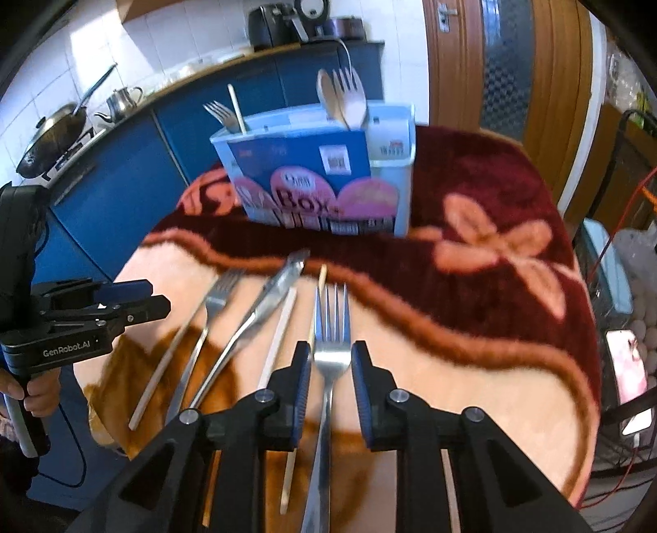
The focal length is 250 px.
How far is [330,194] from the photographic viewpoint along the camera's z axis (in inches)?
7.70

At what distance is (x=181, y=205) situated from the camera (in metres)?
0.368

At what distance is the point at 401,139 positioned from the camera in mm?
199

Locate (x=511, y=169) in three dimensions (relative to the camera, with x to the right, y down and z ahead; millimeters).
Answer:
(266, -168, 269)

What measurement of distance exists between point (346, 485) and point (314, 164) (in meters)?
0.222

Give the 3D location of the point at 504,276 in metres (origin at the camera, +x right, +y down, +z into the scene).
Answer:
(0.150, -0.007, 0.179)

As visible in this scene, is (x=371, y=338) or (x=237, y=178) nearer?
(x=371, y=338)

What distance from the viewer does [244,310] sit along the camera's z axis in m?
0.203

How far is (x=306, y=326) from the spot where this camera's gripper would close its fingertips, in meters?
0.059

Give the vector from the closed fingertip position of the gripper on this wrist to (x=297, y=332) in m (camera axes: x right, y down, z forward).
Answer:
(-0.024, -0.001, 0.055)

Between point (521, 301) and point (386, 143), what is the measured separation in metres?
0.187

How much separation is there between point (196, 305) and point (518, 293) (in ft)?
0.946

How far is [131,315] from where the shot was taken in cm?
13.5

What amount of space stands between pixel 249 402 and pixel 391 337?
118 mm

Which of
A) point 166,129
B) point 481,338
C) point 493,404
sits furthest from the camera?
point 166,129

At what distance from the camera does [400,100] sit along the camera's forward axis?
1149mm

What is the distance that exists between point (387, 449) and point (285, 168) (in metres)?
0.196

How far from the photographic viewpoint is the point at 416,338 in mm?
167

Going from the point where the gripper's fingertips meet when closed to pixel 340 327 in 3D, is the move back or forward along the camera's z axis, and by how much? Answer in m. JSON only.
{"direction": "forward", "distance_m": 0.050}

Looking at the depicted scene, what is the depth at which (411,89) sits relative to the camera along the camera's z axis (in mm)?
1051

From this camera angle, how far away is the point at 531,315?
6.07 inches

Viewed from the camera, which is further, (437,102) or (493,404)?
(437,102)

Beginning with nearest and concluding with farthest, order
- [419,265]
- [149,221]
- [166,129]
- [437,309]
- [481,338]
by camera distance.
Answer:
[481,338] < [437,309] < [419,265] < [166,129] < [149,221]

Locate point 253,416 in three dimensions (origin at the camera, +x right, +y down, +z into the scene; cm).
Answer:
(-2.4, 4.1, 6.8)

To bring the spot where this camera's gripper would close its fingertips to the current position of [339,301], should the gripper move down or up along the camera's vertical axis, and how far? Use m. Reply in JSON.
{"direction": "up", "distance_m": 0.024}

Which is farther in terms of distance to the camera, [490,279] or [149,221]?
[149,221]

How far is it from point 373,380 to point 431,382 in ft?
0.263
